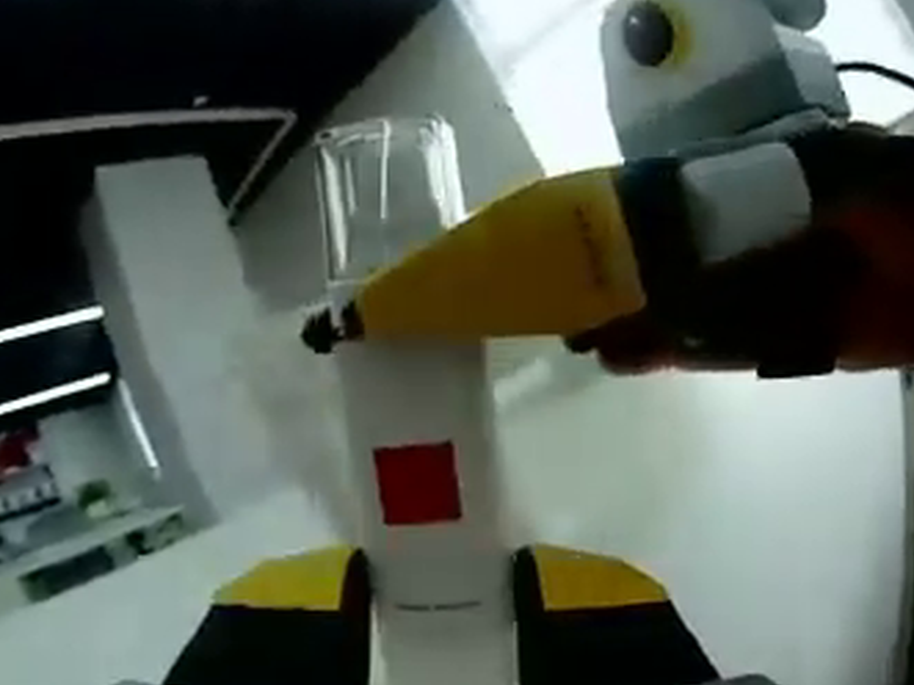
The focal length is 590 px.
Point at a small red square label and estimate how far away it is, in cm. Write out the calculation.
Pixel: (412, 454)
Edge pixels: (379, 489), (456, 479)
Span in pixels = sqrt((456 - 379)^2 + (489 - 479)^2) = 78 px
True span ≈ 1.5 cm
Depth = focal length * true span / span in pixels = 590 * 1.5 / 78 = 11.3 cm
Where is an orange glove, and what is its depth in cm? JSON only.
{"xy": [901, 288], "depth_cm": 13.8}
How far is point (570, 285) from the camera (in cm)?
10.2
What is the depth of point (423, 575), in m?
0.103
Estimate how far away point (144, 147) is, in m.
3.198
